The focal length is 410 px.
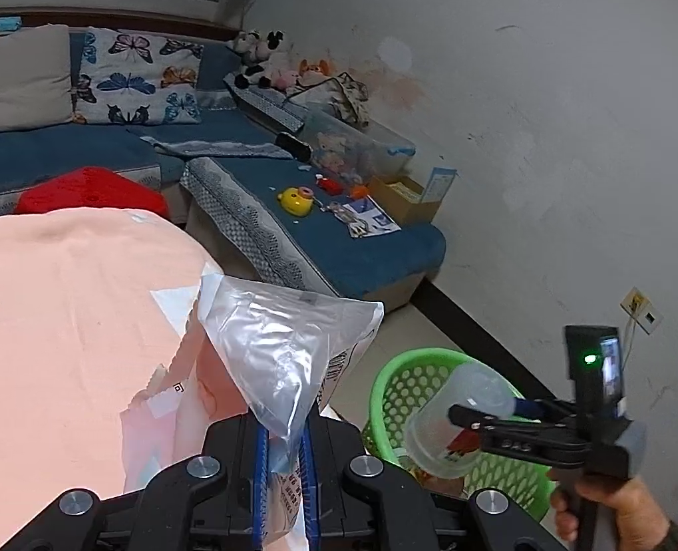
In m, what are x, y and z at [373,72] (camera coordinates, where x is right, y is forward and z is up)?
(0.185, 1.714, 0.925)

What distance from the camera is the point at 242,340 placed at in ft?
0.368

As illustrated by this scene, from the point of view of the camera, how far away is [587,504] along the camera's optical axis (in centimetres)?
24.0

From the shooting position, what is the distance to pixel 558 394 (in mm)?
1442

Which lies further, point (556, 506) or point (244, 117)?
point (244, 117)

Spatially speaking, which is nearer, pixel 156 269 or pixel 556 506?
pixel 556 506

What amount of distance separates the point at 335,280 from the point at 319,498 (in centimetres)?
106.3

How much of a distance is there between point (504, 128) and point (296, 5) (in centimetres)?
131.4

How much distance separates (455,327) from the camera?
1.709m

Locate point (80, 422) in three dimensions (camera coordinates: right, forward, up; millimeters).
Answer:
(-178, 232, -104)

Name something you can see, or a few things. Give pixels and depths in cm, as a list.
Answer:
- tub [430, 433]: 35.5 cm
- basket [402, 379]: 50.9 cm

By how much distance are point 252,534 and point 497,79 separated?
1.669 m

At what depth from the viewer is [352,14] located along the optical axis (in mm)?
1699

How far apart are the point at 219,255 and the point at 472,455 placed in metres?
1.215

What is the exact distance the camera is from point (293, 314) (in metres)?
0.123

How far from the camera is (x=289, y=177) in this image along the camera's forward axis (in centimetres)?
149.2

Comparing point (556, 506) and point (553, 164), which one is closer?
point (556, 506)

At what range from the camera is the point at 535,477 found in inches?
16.86
